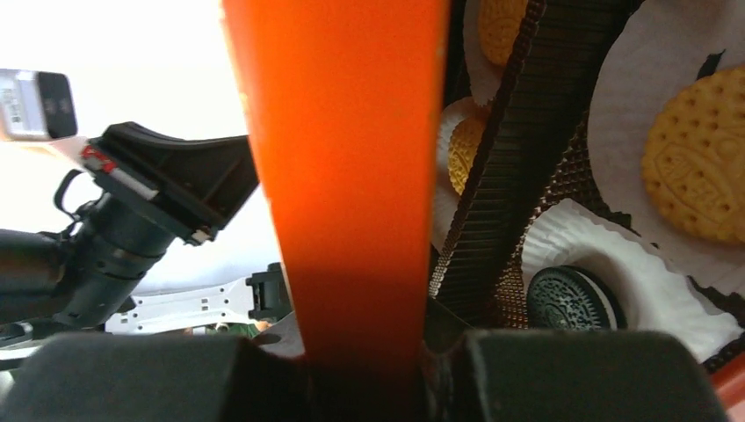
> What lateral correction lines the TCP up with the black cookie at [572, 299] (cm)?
I'd say 8.8 centimeters right.
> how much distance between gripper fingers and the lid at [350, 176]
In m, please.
Around 0.101 meters, I'd say.
